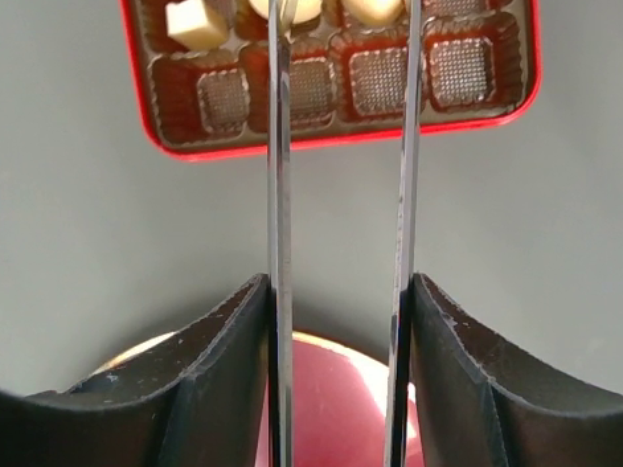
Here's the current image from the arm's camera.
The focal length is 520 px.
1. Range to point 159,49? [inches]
The depth is 9.8 inches.
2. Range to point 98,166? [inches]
The depth is 12.5 inches.
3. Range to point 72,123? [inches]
The depth is 12.4 inches.
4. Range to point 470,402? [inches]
The depth is 2.9 inches.
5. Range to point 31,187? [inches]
The depth is 12.9 inches.
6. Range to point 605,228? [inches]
The depth is 10.8 inches.
